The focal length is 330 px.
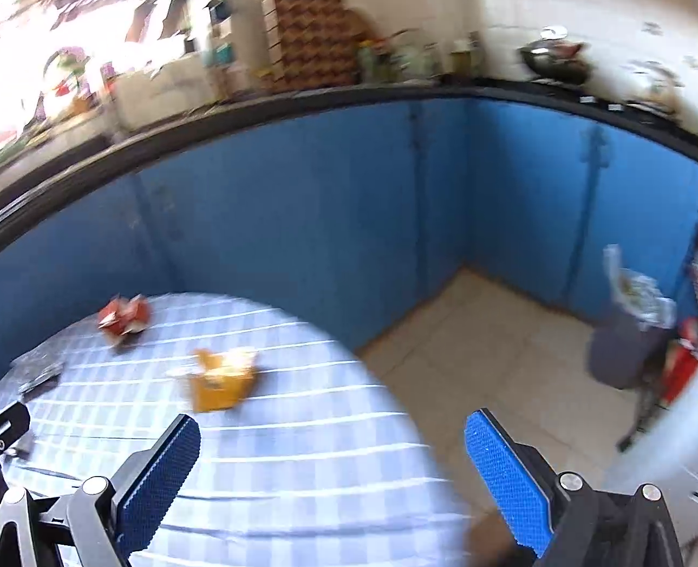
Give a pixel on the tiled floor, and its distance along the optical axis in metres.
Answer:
(495, 364), 0.974 metres

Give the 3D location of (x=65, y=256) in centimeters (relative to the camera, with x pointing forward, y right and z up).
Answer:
(37.1, -42.8, 5.6)

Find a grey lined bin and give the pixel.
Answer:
(625, 342)

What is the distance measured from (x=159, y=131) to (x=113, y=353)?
0.366m

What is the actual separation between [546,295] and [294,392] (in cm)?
121.9

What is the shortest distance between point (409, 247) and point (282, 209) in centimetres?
49.9

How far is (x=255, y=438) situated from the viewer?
7.93 inches

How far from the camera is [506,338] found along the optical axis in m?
1.061

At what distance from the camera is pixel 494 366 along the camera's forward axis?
966 millimetres

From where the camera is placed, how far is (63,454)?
0.180 m

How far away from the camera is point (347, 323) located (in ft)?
3.117

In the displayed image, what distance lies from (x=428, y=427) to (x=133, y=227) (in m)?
0.826

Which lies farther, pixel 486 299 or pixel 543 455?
pixel 486 299

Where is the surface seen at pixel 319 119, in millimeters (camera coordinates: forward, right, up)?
(631, -57, 341)

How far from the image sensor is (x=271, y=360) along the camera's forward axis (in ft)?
0.855

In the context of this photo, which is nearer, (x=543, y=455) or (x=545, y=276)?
(x=543, y=455)

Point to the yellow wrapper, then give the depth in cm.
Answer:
(222, 380), 22.6 cm

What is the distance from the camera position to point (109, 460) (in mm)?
182

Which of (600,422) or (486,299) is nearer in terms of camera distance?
(600,422)

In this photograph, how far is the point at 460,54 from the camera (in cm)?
117.6
